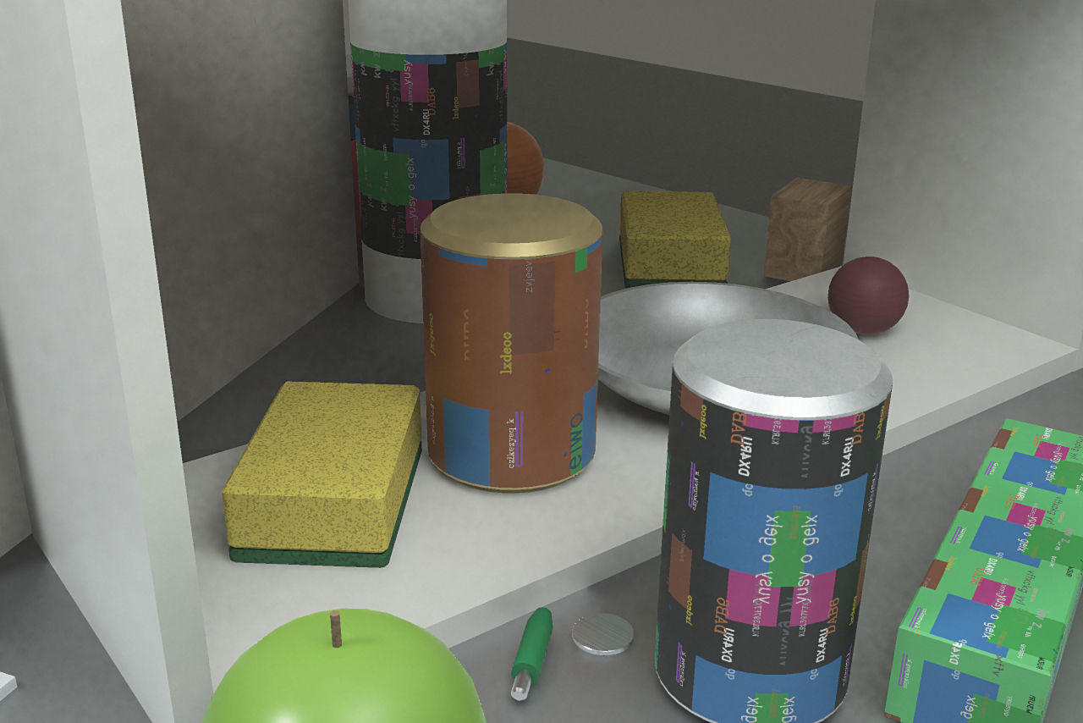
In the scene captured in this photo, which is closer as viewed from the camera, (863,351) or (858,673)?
(863,351)

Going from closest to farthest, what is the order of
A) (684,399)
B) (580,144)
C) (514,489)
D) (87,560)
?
(684,399), (87,560), (514,489), (580,144)

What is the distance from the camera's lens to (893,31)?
2.237 feet

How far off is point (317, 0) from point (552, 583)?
1.228 ft

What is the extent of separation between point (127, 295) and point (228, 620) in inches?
6.05

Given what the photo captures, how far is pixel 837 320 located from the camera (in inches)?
23.30

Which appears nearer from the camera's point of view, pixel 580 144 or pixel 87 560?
pixel 87 560

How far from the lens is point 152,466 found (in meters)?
0.328

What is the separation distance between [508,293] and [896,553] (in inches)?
7.48

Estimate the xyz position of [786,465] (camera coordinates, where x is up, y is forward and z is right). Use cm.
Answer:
(-3.0, 33.9, 7.0)

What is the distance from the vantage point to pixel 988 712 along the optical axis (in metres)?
0.372

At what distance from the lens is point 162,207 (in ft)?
1.786

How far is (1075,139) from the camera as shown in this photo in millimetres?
610

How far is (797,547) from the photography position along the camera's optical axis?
350mm

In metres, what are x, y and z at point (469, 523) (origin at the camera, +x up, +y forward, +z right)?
(-0.065, 0.475, -0.029)

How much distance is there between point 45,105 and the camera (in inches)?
12.14

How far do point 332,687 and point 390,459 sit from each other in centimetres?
16.3
